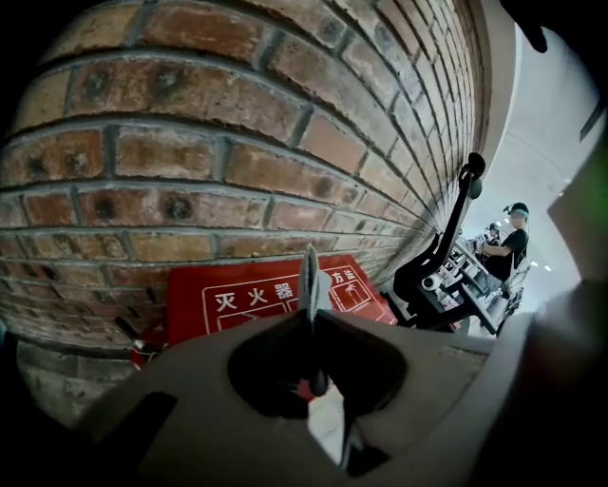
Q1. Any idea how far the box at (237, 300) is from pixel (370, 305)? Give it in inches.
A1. 9.0 inches

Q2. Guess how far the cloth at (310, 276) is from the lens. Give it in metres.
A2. 0.105 metres

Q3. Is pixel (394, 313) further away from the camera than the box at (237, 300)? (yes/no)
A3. yes

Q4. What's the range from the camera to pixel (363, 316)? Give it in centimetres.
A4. 22.0 centimetres

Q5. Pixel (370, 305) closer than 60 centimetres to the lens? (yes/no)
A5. yes

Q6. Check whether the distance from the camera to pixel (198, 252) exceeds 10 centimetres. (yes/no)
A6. yes

